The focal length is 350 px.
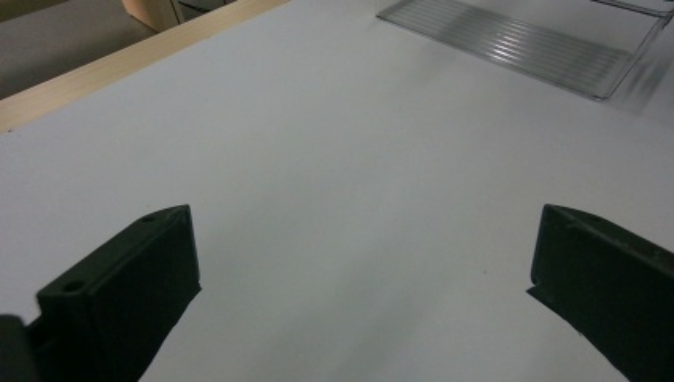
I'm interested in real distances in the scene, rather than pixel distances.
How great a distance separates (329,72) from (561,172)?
21.8cm

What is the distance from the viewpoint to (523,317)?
0.190 metres

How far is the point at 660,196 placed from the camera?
239mm

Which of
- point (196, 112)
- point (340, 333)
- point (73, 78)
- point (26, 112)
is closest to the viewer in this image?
point (340, 333)

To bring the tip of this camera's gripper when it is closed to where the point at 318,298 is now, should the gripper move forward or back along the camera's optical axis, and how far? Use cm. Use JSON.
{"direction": "forward", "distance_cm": 8.4}

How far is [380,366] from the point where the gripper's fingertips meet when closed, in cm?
10.3

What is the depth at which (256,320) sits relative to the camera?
189 mm

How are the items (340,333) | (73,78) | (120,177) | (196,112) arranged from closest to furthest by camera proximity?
(340,333)
(120,177)
(196,112)
(73,78)

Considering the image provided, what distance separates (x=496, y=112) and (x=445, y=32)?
0.135 meters

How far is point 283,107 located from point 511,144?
191mm

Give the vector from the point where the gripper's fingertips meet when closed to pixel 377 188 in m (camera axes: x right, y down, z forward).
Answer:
(0.019, -0.009, 0.133)

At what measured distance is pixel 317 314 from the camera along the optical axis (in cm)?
19.2

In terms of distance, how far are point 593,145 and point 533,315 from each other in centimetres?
16.3

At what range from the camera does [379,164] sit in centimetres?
26.0

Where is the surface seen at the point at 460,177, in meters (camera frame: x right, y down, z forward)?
(0.090, -0.010, 0.252)

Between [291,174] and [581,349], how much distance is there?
0.202 m

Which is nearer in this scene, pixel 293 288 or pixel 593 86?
pixel 293 288

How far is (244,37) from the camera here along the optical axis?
0.379 meters

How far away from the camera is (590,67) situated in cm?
33.4

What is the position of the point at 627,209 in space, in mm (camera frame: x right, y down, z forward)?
(198, 12, 234)

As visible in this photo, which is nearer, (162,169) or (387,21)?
(162,169)

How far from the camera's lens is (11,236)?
222mm

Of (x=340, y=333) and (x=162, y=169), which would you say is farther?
(x=162, y=169)

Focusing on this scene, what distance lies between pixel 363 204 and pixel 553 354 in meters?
0.135

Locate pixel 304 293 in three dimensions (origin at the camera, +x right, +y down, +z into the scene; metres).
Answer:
(-0.019, 0.059, 0.199)

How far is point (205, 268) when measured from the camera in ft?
0.684

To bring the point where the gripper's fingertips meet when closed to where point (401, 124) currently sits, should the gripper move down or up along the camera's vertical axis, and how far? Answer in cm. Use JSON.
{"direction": "up", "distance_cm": 6.3}
